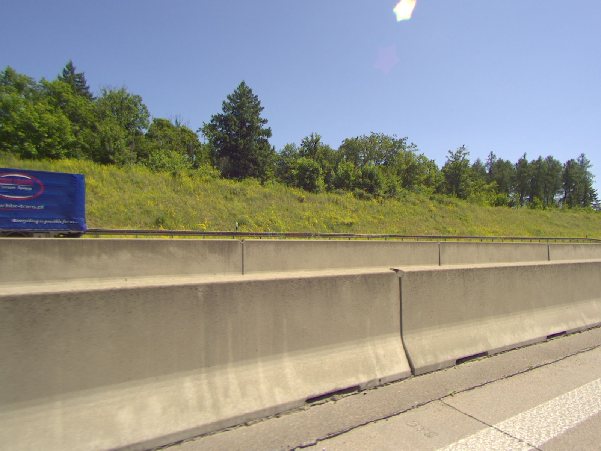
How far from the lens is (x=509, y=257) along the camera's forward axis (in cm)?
1254

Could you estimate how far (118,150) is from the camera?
31466 millimetres

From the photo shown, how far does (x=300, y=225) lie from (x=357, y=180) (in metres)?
17.2

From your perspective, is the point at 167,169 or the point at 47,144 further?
the point at 167,169

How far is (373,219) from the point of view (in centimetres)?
3973

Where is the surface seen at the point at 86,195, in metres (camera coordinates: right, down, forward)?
(-8.38, -1.10, 14.22)

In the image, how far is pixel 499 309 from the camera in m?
4.87

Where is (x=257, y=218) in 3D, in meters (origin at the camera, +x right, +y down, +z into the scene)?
(-3.67, -0.52, 30.94)

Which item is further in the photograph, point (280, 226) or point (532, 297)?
point (280, 226)

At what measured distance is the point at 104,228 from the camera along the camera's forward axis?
14.6 m

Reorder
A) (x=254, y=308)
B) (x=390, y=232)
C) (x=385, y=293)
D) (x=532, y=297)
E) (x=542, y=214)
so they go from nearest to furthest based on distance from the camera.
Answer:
(x=254, y=308) → (x=385, y=293) → (x=532, y=297) → (x=390, y=232) → (x=542, y=214)

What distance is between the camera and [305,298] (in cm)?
322

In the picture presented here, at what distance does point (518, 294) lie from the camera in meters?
5.16

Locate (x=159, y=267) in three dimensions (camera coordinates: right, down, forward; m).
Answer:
(-2.48, 0.71, 6.40)

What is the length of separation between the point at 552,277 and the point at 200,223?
24149mm

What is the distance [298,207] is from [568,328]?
3134 centimetres

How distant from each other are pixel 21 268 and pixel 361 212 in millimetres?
36669

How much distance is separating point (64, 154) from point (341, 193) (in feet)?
94.8

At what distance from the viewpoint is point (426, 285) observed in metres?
4.10

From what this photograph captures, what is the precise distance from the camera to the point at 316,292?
10.8 ft

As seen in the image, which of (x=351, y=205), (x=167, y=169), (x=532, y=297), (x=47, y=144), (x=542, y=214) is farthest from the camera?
(x=542, y=214)

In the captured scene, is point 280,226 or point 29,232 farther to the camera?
point 280,226

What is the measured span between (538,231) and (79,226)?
6085 cm
